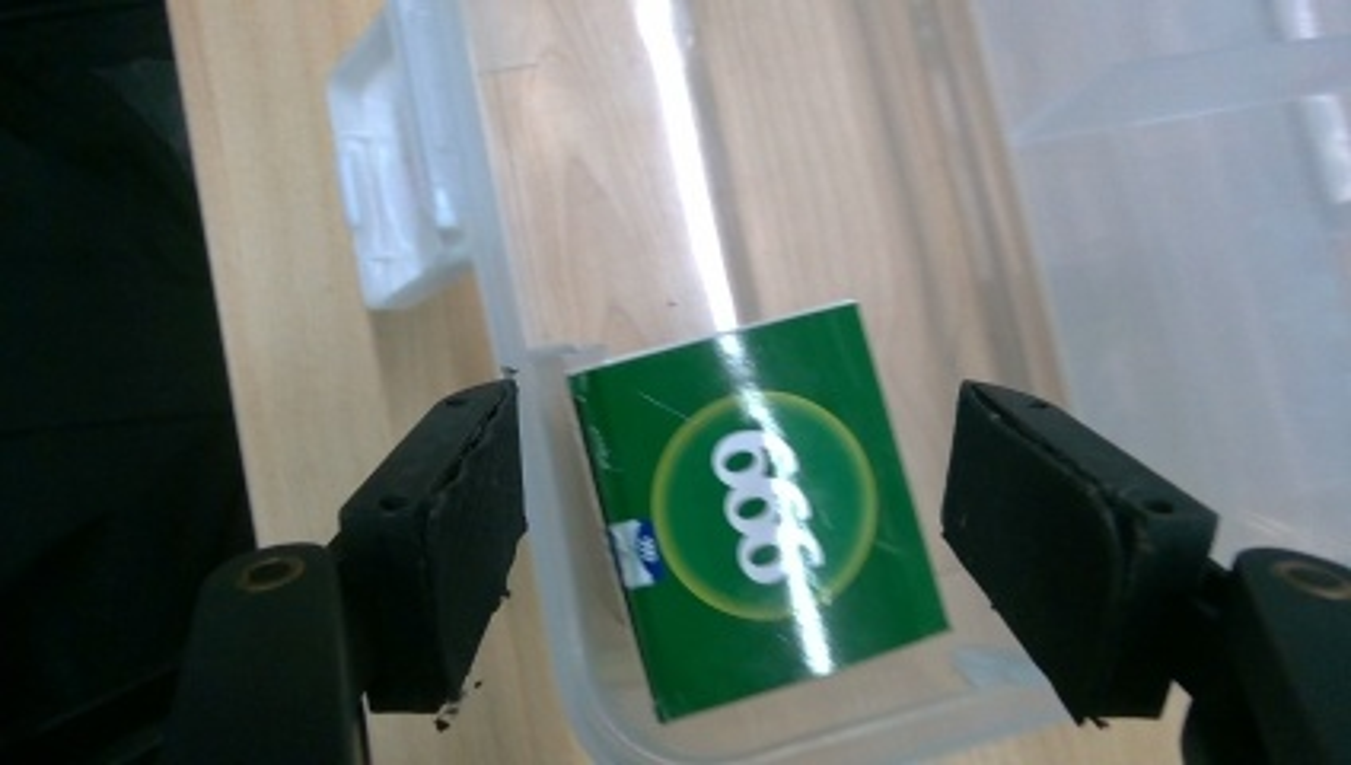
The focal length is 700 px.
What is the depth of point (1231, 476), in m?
0.269
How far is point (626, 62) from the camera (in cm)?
25.6
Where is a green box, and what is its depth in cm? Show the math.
Pixel: (766, 543)
Edges: (711, 339), (803, 677)
Size in the image = sqrt((803 - 711)^2 + (677 - 339)^2) = 350 px
Actual size ≈ 8.3 cm
Distance from the camera = focal length * actual size / size in the image = 700 * 8.3 / 350 = 16.6 cm
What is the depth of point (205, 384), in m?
0.270
